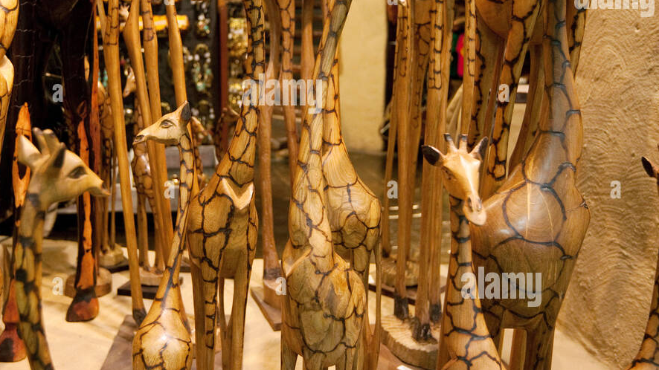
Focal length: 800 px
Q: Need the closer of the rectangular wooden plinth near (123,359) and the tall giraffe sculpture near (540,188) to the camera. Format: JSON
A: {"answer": "tall giraffe sculpture"}
